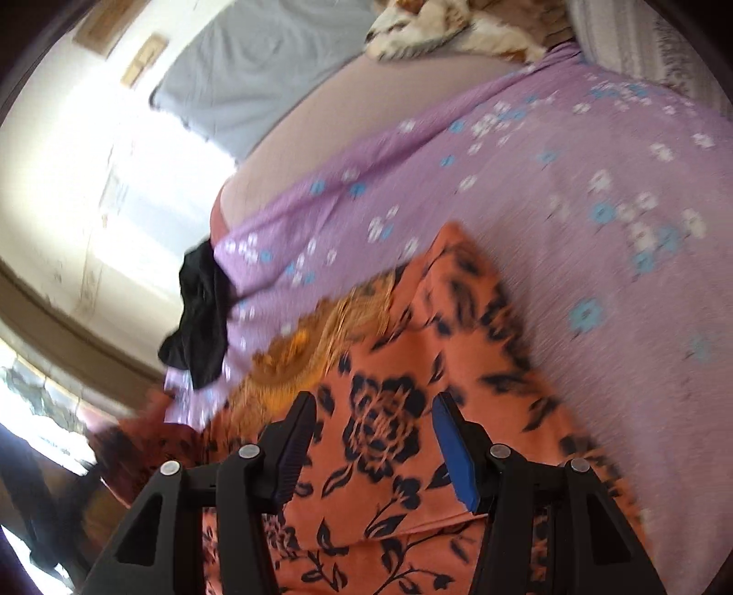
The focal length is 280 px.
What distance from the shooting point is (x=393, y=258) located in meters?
0.273

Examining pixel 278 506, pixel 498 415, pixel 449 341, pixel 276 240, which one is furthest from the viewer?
pixel 276 240

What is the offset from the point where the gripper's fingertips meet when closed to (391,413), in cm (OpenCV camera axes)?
(1.1, 2.0, 3.7)

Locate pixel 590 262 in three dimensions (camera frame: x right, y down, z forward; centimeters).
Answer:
(14.0, -3.8, 13.7)

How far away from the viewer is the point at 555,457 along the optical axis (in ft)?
0.302

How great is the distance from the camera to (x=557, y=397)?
0.391 feet

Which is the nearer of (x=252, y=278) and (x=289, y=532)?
(x=289, y=532)

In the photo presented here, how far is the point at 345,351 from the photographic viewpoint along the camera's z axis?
0.224 m

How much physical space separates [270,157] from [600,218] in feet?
1.574

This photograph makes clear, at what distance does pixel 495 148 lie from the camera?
9.83 inches

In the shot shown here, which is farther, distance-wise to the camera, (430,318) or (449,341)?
(430,318)

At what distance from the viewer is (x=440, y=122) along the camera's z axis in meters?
0.313

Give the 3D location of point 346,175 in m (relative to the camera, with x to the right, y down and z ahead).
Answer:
(-0.037, -0.218, 0.380)

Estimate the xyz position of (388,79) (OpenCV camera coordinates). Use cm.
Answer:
(2.6, -36.9, 31.1)

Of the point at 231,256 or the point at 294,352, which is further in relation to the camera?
the point at 231,256

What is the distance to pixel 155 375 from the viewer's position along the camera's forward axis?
94.7cm

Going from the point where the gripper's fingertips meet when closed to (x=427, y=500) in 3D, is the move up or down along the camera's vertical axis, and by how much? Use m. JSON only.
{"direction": "down", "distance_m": 0.058}

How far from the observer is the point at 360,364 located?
199 millimetres

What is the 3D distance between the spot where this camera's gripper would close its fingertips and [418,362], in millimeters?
57

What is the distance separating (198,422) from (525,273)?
0.540m

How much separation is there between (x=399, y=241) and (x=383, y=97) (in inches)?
10.07

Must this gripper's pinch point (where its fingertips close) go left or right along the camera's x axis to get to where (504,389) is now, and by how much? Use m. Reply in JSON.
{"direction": "right", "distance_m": 0.062}

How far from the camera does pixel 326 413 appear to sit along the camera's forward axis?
205mm

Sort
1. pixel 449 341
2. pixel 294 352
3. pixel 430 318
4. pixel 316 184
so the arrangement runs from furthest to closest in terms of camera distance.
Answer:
pixel 316 184 → pixel 294 352 → pixel 430 318 → pixel 449 341

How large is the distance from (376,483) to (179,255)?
1719 mm

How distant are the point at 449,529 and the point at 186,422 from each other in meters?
0.566
